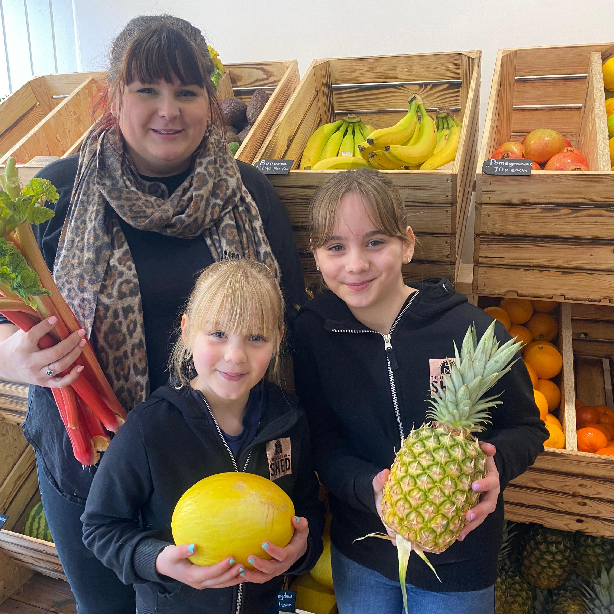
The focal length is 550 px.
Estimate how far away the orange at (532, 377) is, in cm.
205.5
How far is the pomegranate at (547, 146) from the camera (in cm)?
190.5
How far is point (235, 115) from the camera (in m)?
2.361
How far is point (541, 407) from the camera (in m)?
1.883
